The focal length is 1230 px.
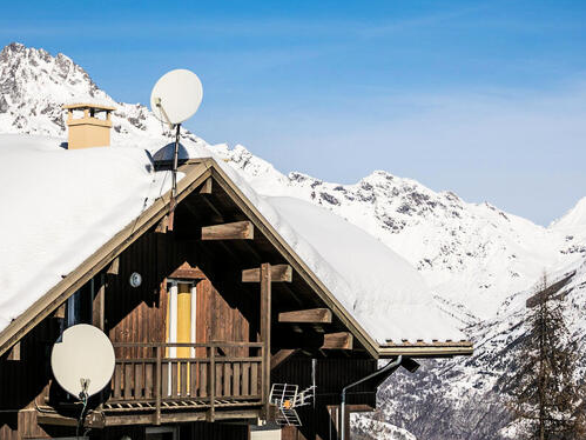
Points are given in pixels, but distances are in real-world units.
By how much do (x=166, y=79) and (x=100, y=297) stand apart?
11.1 ft

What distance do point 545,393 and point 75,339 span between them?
2783cm

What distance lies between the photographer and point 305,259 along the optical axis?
20235 mm

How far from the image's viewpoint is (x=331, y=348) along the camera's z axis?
67.3 ft

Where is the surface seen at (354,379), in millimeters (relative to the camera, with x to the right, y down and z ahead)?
(1210, 3157, 24391)

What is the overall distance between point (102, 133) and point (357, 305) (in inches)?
230

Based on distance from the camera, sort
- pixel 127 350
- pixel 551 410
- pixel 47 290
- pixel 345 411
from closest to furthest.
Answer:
pixel 47 290
pixel 127 350
pixel 345 411
pixel 551 410

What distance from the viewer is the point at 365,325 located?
21768 millimetres

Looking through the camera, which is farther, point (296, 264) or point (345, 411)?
point (345, 411)

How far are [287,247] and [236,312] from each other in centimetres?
202

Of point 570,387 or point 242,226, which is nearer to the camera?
point 242,226

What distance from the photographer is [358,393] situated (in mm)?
24584

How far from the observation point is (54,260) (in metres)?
16.5

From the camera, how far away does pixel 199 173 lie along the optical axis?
1769cm

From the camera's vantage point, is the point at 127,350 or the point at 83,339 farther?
the point at 127,350

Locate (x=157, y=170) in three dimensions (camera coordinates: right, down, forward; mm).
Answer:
(-2040, -754, 18475)

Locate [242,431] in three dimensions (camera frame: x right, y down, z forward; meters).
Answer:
(-0.87, 3.64, 21.20)

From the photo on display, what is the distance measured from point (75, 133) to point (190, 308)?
372 centimetres

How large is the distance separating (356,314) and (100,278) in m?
6.17

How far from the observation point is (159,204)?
56.7 ft

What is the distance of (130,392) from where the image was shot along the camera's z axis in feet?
56.5

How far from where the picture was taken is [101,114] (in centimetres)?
2195

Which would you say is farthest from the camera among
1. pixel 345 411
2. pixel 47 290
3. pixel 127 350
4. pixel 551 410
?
pixel 551 410
